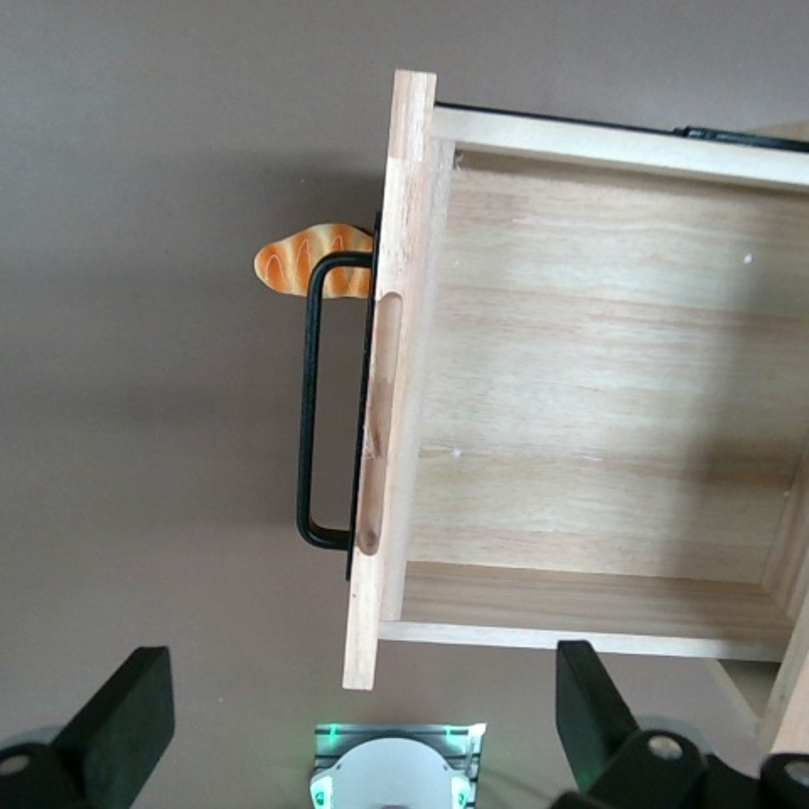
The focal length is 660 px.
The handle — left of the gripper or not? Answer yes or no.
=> yes
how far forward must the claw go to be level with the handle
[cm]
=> 21 cm
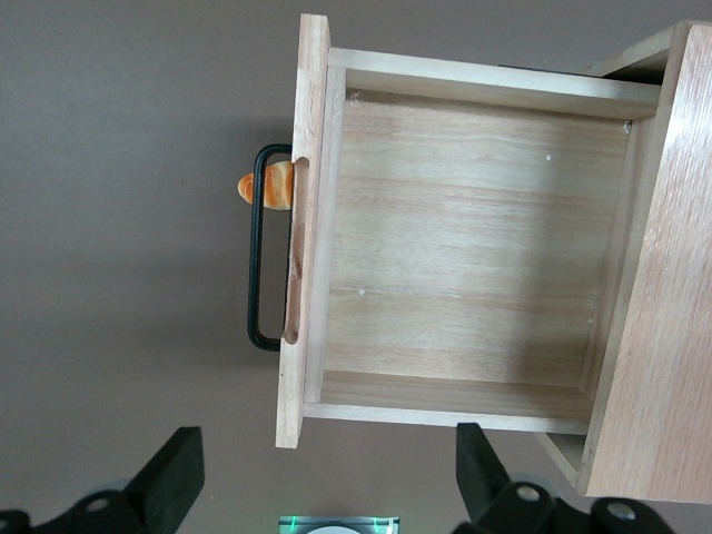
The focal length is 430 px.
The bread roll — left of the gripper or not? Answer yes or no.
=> yes
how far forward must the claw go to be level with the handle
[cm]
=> 20 cm
